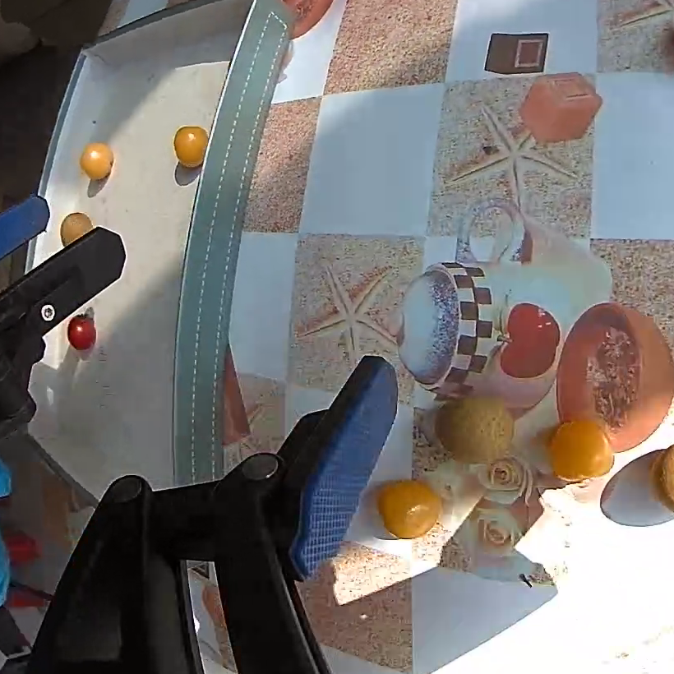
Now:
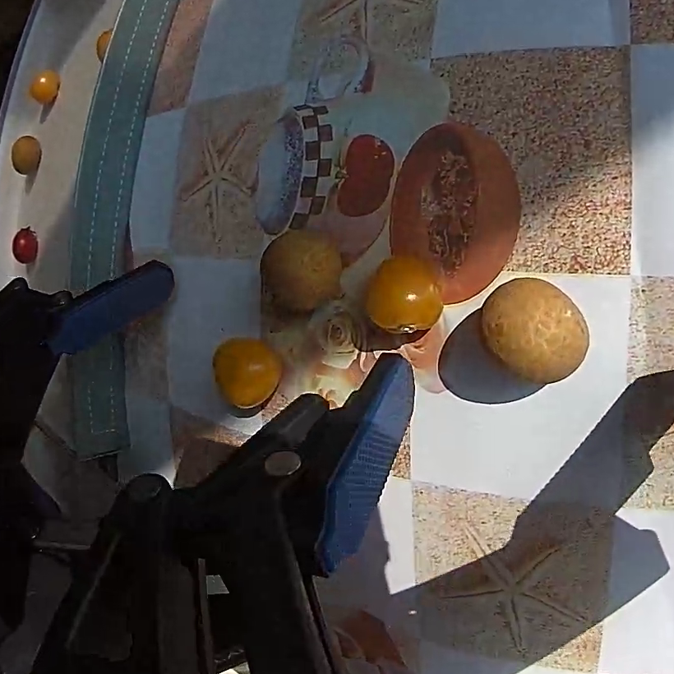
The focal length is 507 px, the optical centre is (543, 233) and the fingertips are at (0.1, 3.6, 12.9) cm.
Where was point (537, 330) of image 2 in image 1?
out of view
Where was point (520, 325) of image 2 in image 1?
out of view
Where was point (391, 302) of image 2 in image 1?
[579, 463]
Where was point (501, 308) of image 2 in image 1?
out of view
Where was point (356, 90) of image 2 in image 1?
[514, 258]
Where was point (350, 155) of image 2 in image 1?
[512, 321]
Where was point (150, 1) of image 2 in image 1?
[244, 107]
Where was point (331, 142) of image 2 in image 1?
[490, 306]
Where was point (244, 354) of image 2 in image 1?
[410, 496]
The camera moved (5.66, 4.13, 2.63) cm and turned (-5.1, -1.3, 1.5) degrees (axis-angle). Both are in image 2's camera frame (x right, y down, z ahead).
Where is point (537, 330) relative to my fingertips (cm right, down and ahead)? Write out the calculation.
Same point in image 1: out of view, so can't triangulate
Estimated depth ≈ 11.5 cm
Right of the camera = (x - centre x) × depth / focal length = (537 - 543) × 11.5 / 507 = -0.1 cm
Down from the camera = (y - centre y) × depth / focal length = (330 - 233) × 11.5 / 507 = 2.2 cm
From the fingertips = (right, down, depth) - fingertips = (-0.1, 2.2, 11.5) - (0.1, 3.6, 12.9) = (-0.2, -1.4, -1.4) cm
If I closed now, would that point be between the fingertips? maybe
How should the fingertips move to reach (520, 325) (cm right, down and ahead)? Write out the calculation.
Same point in image 1: out of view, so can't triangulate
Estimated depth ≈ 11.5 cm
Right of the camera = (x - centre x) × depth / focal length = (520 - 543) × 11.5 / 507 = -0.5 cm
Down from the camera = (y - centre y) × depth / focal length = (325 - 233) × 11.5 / 507 = 2.1 cm
From the fingertips = (right, down, depth) - fingertips = (-0.5, 2.1, 11.5) - (0.1, 3.6, 12.9) = (-0.6, -1.5, -1.4) cm
If I closed now, would that point be between the fingertips? no
